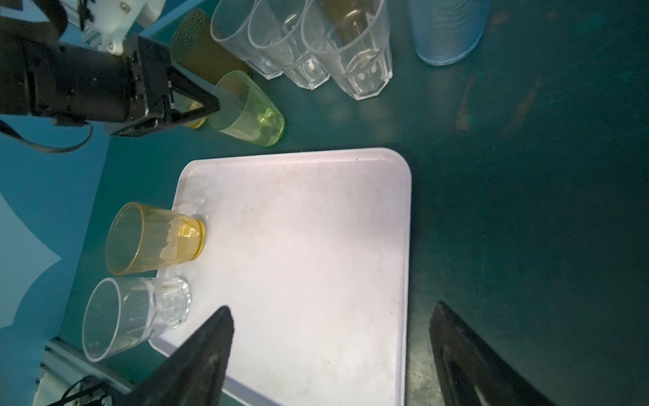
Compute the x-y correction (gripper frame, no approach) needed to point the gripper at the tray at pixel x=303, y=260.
Left: 2.5 centimetres, down: 10.6 centimetres
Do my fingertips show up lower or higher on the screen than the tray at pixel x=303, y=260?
Lower
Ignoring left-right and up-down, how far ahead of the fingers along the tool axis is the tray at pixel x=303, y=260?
14.3 centimetres
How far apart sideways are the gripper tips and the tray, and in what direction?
Left: 2.5 centimetres
